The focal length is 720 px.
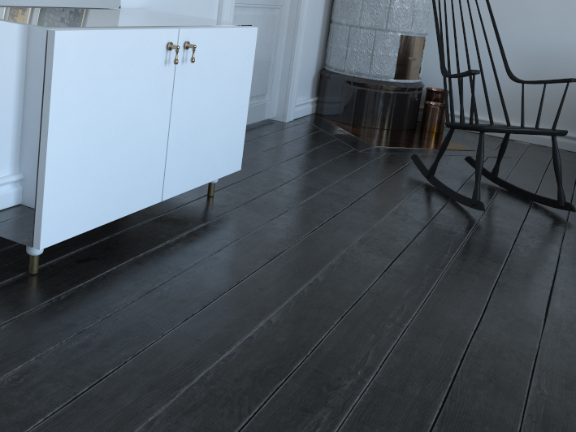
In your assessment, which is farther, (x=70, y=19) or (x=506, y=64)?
(x=70, y=19)

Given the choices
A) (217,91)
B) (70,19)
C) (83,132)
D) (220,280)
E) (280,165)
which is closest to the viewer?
(83,132)

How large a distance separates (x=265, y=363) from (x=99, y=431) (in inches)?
18.5

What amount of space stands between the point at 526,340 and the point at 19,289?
4.76ft

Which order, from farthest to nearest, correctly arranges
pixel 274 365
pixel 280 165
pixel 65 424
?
1. pixel 280 165
2. pixel 274 365
3. pixel 65 424

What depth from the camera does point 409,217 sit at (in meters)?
3.14

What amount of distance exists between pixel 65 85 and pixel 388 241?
56.0 inches

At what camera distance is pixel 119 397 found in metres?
1.63

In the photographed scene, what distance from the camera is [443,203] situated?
3418 mm

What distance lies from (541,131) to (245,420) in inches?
90.6

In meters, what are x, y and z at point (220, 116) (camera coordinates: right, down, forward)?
(-0.26, -0.39, 2.76)

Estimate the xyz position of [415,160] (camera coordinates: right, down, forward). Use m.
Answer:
(0.69, -0.30, 3.88)

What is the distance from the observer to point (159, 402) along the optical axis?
64.3 inches

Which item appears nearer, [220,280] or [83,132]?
[83,132]

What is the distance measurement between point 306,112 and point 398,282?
282cm

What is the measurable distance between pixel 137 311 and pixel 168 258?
1.25 feet

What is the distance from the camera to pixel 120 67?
2.09 metres

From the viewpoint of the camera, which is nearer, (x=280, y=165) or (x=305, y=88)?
(x=280, y=165)

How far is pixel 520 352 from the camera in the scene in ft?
6.88

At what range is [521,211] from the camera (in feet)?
11.3

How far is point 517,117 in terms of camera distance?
17.0ft

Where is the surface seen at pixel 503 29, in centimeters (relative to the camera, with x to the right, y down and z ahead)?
(155, -134, 507)

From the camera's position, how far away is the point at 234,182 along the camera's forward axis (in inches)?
129
